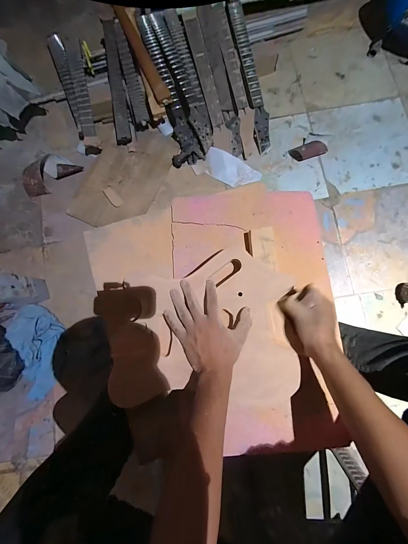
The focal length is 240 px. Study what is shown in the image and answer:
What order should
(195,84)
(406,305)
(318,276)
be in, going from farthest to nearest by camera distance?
(195,84), (406,305), (318,276)

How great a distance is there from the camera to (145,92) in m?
0.982

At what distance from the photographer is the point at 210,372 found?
403mm

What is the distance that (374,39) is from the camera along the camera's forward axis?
108.3 centimetres

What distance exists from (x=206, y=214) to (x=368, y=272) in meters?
0.726

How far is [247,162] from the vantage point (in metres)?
1.000

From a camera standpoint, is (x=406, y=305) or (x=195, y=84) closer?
(x=406, y=305)

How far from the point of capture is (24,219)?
3.325ft

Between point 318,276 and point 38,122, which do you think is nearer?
point 318,276

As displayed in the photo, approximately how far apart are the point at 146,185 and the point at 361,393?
982 millimetres

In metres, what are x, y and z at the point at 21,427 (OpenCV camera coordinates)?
(-0.682, 0.581, 0.890)

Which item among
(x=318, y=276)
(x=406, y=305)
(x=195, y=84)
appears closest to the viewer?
(x=318, y=276)

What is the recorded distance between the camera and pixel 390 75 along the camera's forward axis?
103.2 cm

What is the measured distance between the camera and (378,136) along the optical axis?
996 millimetres

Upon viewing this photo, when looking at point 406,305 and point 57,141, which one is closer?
point 406,305

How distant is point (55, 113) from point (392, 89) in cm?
146.7

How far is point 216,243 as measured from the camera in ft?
1.772

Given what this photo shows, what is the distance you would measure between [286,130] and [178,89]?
0.488m

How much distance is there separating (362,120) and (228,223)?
93.0 cm

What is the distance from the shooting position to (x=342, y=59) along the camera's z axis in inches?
42.30

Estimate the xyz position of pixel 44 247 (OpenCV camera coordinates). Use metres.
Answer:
(-0.667, -0.103, 1.000)

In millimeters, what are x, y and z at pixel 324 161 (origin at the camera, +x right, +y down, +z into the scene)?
(504, -462, 998)

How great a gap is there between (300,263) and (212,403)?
330 mm
